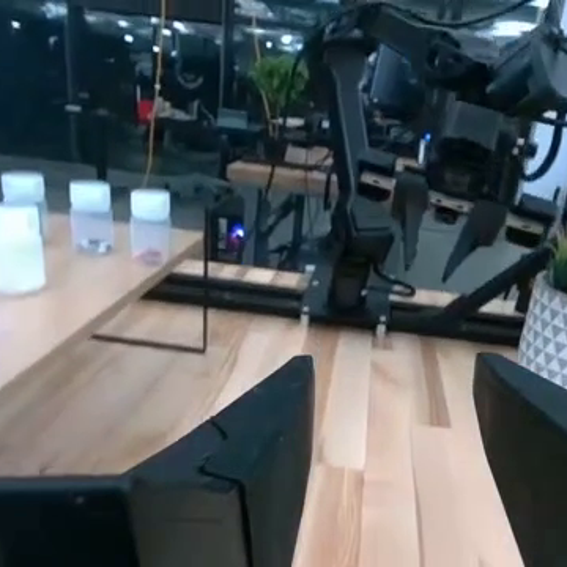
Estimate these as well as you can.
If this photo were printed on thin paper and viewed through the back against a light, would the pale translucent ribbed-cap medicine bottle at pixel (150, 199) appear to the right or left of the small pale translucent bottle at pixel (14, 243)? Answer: Left
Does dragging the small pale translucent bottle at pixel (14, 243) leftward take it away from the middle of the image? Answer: Yes
